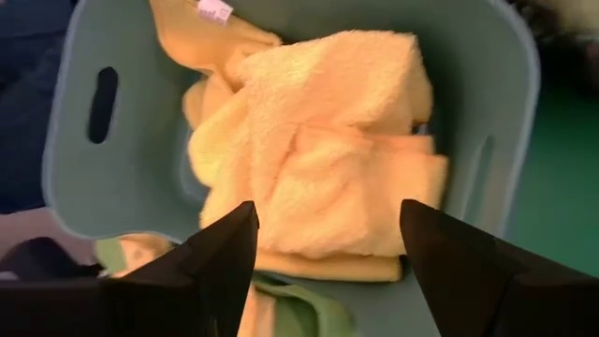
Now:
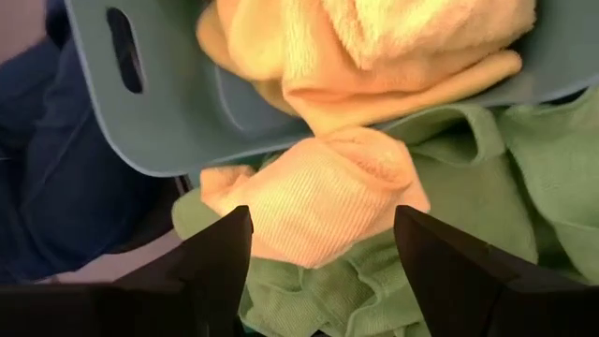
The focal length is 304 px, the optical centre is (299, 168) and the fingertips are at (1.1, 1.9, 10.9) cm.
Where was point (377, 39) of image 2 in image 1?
[270, 237]
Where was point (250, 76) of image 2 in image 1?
[197, 175]
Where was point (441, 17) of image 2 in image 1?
[330, 239]
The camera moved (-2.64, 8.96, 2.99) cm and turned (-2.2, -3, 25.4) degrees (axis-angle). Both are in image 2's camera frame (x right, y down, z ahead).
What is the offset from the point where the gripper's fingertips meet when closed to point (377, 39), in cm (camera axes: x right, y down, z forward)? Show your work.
In image 1: (270, 237)
Lens distortion: small
With the camera's turn undone = (270, 237) rotated by (2.2, 3, -25.4) degrees = (315, 227)
Parallax in y = 227 - 39 = 188 px
Pixels from centre = 227 - 168 = 59 px
Depth = (focal length · move down - pixels from centre · move ahead) / parallax = (304 · 8.96 - 59 · 2.99) / 188 = (2723.84 - 176.41) / 188 = 2547.43 / 188 = 13.6 cm
Right of the camera = (x - centre x) · depth / focal length = (377 - 299) · 13.6 / 304 = 3.5 cm
Down from the camera = (y - centre y) · depth / focal length = (39 - 168) · 13.6 / 304 = -5.8 cm
Offset = (right, down, depth) - fingertips = (3.5, -5.8, 13.6) - (1.1, 1.9, 10.9) = (2.4, -7.7, 2.7) cm
Between the fingers? no
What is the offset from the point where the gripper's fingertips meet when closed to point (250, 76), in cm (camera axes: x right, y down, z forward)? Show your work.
In image 1: (197, 175)
Lens distortion: small
With the camera's turn undone = (197, 175) rotated by (2.2, 3, -25.4) degrees = (224, 203)
Parallax in y = 203 - 76 = 127 px
Pixels from centre = 203 - 168 = 35 px
Depth = (focal length · move down - pixels from centre · move ahead) / parallax = (304 · 8.96 - 35 · 2.99) / 127 = (2723.84 - 104.65) / 127 = 2619.19 / 127 = 20.6 cm
Right of the camera = (x - centre x) · depth / focal length = (250 - 299) · 20.6 / 304 = -3.3 cm
Down from the camera = (y - centre y) · depth / focal length = (76 - 168) · 20.6 / 304 = -6.2 cm
Offset = (right, down, depth) - fingertips = (-3.3, -6.2, 20.6) - (1.1, 1.9, 10.9) = (-4.4, -8.1, 9.7) cm
Between the fingers? no
